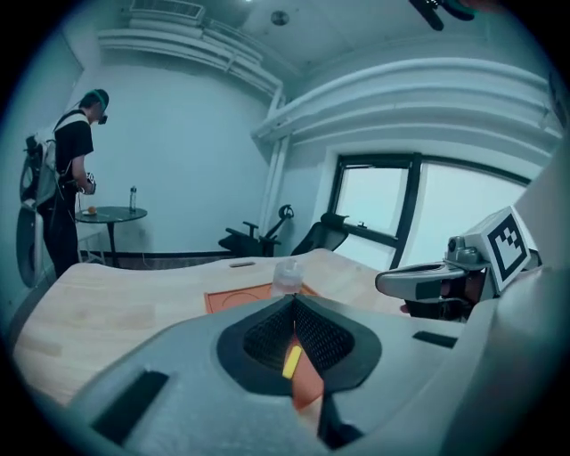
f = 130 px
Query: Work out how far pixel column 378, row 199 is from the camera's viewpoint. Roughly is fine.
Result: ~4ft
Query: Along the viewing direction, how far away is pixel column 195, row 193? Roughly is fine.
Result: ~5ft
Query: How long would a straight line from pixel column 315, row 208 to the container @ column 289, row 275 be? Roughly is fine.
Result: ~4ft
